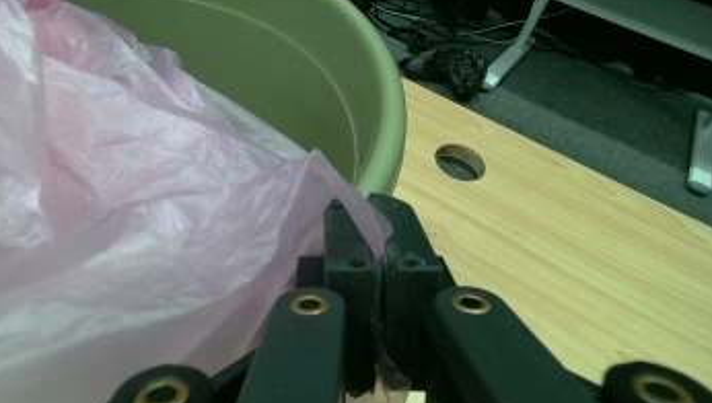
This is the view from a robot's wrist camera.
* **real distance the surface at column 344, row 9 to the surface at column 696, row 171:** 68.0 in.
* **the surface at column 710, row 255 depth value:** 16.3 in.
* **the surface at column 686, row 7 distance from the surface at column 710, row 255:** 61.7 in.
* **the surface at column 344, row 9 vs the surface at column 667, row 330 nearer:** The surface at column 344, row 9.
